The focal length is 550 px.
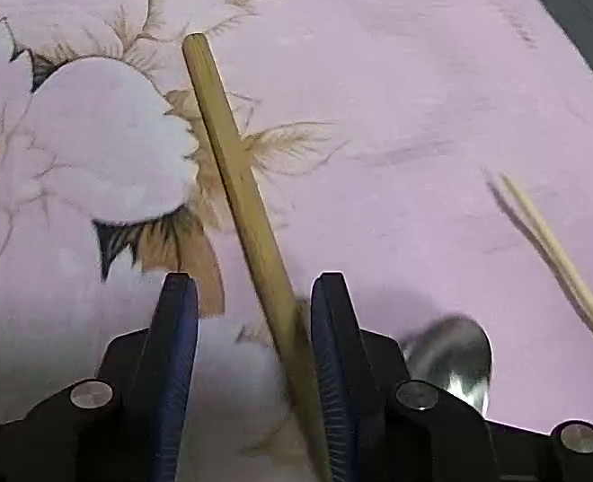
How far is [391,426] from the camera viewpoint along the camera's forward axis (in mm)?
82

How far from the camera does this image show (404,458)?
0.254 ft

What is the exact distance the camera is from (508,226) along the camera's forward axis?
18.0cm

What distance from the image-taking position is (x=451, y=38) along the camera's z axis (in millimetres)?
217

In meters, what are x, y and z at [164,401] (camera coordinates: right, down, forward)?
(-0.020, 0.026, 0.084)

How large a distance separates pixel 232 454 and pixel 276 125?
9.5cm

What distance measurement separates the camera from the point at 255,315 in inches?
5.27

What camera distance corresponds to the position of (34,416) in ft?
0.24

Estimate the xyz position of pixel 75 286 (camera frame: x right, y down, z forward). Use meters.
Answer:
(-0.048, 0.011, 0.115)

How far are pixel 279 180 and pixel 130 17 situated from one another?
6.9 centimetres

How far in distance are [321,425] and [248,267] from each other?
43 millimetres

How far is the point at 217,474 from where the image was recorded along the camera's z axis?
11.3 centimetres

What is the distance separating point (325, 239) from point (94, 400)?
0.09m

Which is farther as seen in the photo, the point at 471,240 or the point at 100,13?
the point at 471,240

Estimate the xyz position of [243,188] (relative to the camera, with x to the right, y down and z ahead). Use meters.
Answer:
(-0.014, -0.014, 0.146)

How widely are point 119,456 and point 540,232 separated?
0.16 metres

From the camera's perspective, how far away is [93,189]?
12.7 cm

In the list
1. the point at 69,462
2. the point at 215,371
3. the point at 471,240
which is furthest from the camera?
the point at 471,240

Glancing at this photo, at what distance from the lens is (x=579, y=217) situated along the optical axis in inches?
7.67

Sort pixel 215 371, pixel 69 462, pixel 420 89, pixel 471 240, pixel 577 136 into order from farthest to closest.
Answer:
pixel 577 136 > pixel 420 89 > pixel 471 240 > pixel 215 371 > pixel 69 462

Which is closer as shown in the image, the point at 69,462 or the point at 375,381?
the point at 69,462

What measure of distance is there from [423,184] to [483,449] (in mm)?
113
